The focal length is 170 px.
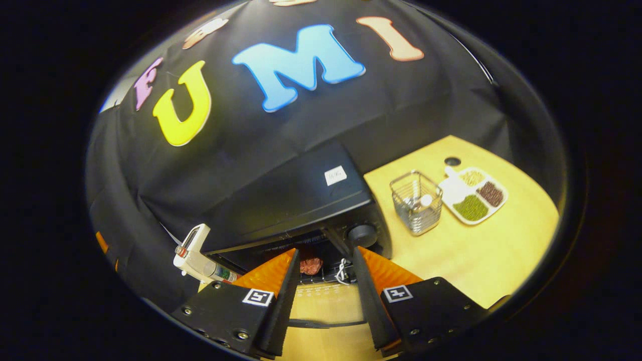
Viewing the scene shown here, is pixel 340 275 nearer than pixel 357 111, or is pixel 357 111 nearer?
pixel 340 275

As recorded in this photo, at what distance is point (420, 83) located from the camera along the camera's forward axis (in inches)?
14.16

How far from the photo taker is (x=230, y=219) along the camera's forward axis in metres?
0.269

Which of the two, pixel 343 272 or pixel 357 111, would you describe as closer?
pixel 343 272

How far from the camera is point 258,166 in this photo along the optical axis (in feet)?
1.514

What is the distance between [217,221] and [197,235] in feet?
0.671

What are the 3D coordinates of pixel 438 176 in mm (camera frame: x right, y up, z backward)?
(310, 24, -349)

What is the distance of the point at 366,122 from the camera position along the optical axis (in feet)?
1.396

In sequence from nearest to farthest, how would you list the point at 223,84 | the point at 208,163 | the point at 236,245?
the point at 236,245 → the point at 223,84 → the point at 208,163

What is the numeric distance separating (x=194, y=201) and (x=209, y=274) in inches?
14.16

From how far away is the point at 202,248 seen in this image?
0.223 m

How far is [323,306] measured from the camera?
8.38 inches

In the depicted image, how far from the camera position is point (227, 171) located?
458mm

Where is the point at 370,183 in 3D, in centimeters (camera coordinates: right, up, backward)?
(14.5, 0.3, -46.8)

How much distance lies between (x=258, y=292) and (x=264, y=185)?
1.005 feet

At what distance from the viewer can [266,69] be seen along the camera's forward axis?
325mm

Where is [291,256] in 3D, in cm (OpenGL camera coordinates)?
(-2.6, -7.0, -12.3)

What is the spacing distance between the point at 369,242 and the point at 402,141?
417 mm

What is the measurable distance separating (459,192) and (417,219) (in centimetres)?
14.6

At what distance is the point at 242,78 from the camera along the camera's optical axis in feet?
1.071

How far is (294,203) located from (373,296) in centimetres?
17.2

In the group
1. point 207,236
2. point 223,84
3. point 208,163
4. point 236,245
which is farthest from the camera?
point 208,163

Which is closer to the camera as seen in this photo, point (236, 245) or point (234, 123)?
point (236, 245)
